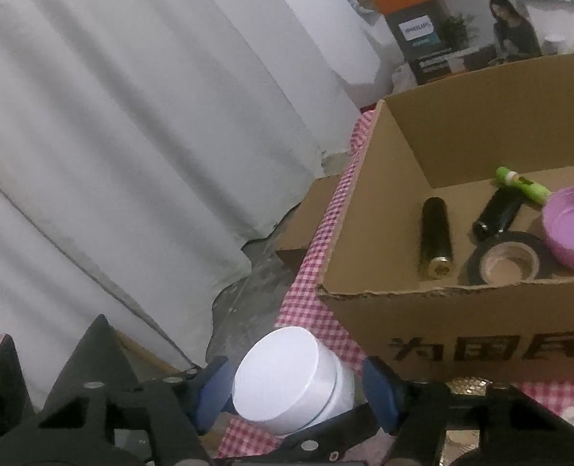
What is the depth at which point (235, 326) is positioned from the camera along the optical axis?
1.136m

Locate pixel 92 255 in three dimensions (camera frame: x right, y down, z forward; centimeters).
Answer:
(-53.2, 4.7, 89.9)

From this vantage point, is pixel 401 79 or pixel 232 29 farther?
pixel 401 79

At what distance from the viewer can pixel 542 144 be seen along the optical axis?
0.259m

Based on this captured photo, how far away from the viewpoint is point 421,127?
0.301 m

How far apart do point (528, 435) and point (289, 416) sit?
0.081 metres

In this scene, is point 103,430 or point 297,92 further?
point 297,92

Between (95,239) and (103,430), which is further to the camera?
(95,239)

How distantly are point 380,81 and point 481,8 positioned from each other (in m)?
0.780

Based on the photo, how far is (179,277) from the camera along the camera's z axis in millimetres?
1112

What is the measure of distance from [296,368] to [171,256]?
1037mm

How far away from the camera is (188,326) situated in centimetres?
109.1

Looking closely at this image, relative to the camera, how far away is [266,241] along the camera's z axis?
1377mm

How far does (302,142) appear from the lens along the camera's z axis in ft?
4.724

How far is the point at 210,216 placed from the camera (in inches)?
47.81

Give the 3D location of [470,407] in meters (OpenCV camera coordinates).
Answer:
(0.044, 0.040, 0.071)

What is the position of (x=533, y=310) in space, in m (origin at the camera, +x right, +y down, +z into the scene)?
(0.101, 0.029, 0.123)

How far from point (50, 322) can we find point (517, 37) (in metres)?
1.516

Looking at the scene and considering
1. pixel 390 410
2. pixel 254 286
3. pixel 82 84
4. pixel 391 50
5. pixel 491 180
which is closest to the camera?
pixel 390 410

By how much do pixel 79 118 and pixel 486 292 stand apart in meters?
1.063

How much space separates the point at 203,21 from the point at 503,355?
1.354 metres

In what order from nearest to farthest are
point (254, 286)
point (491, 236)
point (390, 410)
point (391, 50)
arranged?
point (390, 410) → point (491, 236) → point (254, 286) → point (391, 50)

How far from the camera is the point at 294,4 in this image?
1.156 metres
